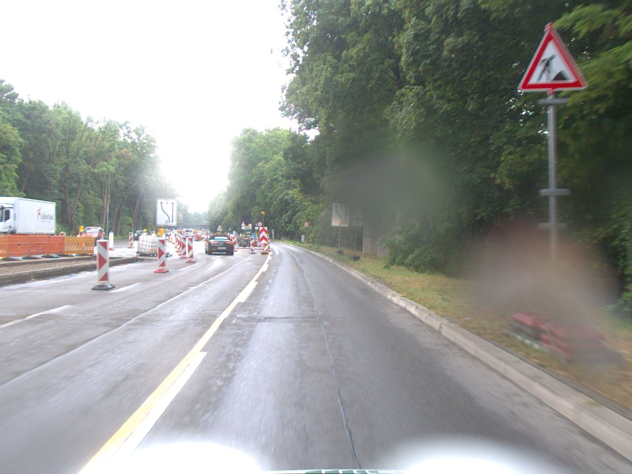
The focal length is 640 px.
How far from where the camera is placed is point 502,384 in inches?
260

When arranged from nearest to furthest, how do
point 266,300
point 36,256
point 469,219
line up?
point 266,300, point 469,219, point 36,256

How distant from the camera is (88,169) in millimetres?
71788

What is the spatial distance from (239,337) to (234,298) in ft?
18.4

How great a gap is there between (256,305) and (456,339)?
542cm

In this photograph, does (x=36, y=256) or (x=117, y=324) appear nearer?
(x=117, y=324)

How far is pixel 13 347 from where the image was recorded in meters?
8.42

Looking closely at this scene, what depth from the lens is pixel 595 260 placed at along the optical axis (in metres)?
14.9

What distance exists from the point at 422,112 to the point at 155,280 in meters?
9.60

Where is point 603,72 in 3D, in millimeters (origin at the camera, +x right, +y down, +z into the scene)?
(4021, -2195, 8857)

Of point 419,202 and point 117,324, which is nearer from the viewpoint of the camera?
point 117,324

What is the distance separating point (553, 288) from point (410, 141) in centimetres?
578

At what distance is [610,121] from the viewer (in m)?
13.2

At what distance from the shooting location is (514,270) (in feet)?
73.2

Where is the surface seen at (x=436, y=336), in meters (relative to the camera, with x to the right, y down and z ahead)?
(1.82, 1.43, 9.58)

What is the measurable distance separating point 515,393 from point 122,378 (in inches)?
158

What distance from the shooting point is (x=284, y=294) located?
16.1 metres

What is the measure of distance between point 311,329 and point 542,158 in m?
7.97

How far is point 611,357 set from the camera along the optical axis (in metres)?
6.85

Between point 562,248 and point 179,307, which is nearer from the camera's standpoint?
point 179,307

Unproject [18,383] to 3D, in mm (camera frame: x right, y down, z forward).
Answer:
(-3015, 1411, 6499)

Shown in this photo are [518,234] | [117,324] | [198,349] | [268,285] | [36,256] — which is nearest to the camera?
[198,349]

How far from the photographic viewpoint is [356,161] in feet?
135
